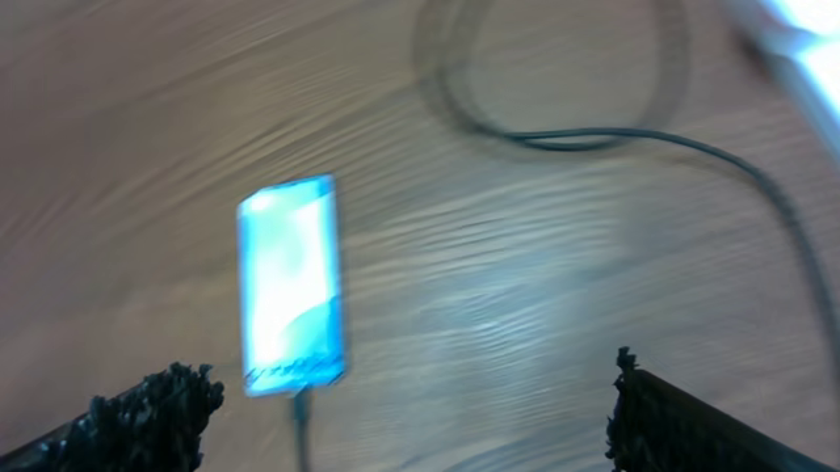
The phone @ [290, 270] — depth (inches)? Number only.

13.0

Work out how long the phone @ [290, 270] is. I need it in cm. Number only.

16.2

